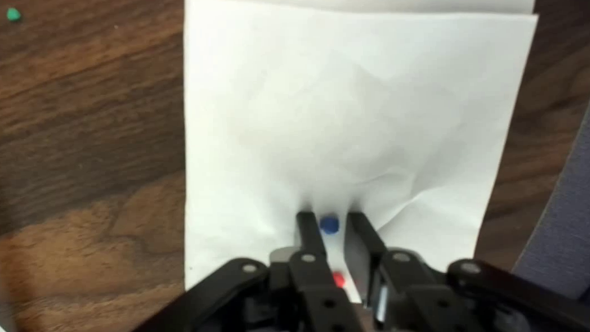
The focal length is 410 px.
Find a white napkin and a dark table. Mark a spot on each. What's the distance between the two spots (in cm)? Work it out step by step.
White napkin: at (342, 122), depth: about 15.5 cm
Dark table: at (62, 160), depth: about 16.2 cm
Difference in the image plane: about 11.0 cm
Depth difference = 16.2 - 15.5 = 0.7 cm
Distance = sqrt(difference in the image plane^2 + depth difference^2) = sqrt(11.0^2 + 0.7^2) = 11.0 cm
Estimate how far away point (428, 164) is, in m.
0.161
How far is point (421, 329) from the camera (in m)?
0.092
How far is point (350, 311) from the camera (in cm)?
9.4
